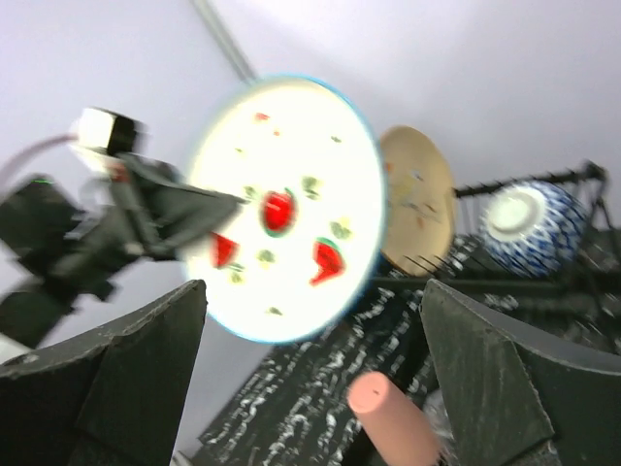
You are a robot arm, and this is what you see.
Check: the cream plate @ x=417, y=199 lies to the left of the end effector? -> no
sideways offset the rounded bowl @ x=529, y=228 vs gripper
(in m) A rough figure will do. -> I'd say 0.23 meters to the right.
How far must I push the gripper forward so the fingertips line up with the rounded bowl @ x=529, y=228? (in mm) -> 184 millimeters more.
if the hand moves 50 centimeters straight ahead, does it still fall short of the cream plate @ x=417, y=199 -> no
